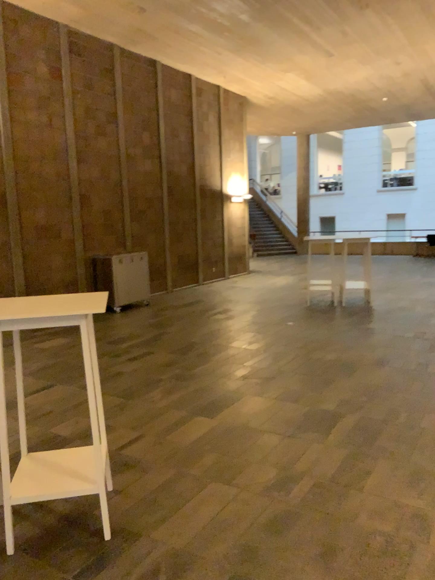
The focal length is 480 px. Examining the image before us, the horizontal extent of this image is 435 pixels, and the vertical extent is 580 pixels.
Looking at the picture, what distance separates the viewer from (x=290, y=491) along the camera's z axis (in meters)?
2.77

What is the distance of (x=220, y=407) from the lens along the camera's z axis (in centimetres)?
401

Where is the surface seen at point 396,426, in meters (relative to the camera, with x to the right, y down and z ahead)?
(1.31, 1.01, 3.56)

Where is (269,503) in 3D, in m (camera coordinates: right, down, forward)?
(0.28, 1.18, 2.66)

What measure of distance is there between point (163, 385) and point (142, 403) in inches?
17.7

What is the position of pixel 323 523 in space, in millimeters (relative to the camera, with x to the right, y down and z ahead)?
(538, 1199, 2473)

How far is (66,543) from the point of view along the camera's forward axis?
2.39 meters

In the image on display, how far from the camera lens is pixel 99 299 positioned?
2396 mm

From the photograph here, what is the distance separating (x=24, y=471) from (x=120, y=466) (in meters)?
0.72

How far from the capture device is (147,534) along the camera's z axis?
96.1 inches

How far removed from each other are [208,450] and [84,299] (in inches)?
58.9

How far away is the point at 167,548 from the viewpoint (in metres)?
2.34

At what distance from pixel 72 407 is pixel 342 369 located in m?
2.59

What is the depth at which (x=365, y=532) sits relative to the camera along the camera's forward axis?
7.87ft

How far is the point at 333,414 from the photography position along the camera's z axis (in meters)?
3.81

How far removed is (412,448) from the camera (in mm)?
3217
